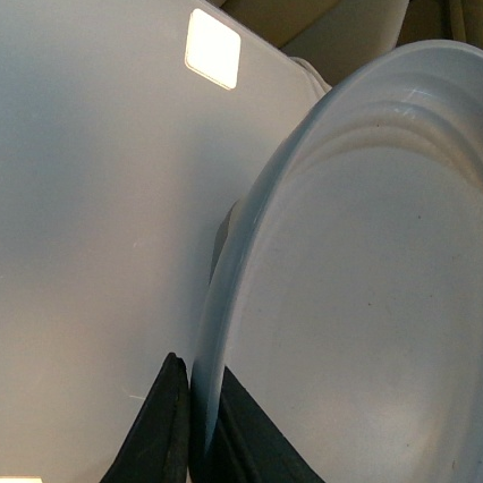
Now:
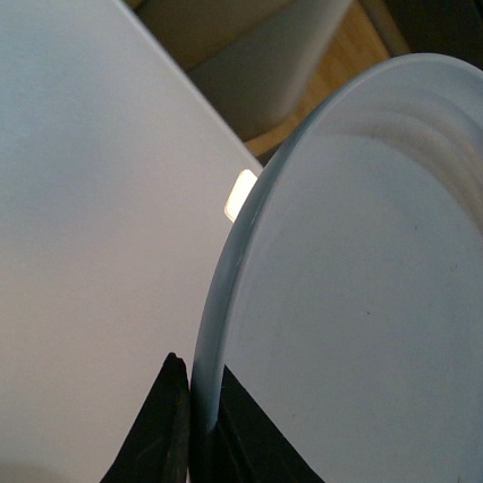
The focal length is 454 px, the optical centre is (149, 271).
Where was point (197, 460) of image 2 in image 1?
on the gripper
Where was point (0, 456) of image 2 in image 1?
out of view
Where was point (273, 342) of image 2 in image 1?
moved
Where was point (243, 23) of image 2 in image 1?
out of view
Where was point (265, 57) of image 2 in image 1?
out of view
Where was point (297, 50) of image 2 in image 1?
out of view
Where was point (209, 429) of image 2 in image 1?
on the gripper
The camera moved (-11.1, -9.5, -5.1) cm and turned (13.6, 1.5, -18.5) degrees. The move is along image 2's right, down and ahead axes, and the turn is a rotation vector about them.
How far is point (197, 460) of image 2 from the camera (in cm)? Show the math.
Match in image 1: it moves with the camera, so can't triangulate
Depth by eye: about 8.3 cm
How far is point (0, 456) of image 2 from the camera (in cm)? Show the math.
Match in image 1: out of view, so can't triangulate
Depth by eye: about 34.4 cm
